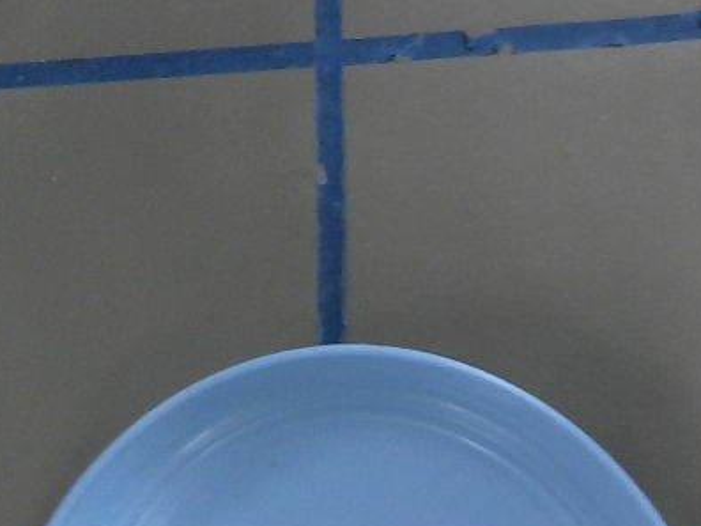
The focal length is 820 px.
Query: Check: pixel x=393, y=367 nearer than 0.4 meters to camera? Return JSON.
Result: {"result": true}
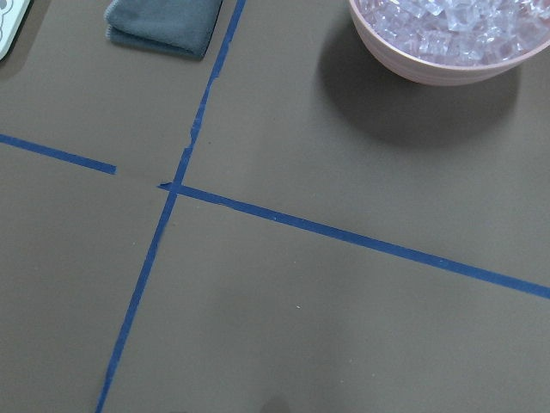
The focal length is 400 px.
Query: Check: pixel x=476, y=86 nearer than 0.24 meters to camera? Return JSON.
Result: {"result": false}
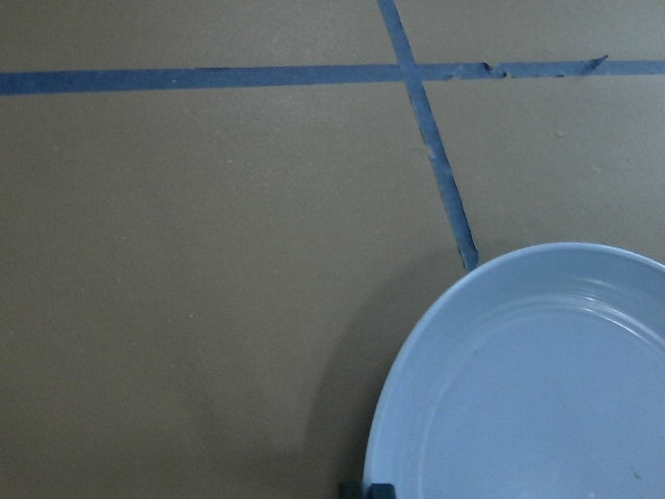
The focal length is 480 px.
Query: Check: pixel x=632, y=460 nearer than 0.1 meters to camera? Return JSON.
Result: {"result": false}
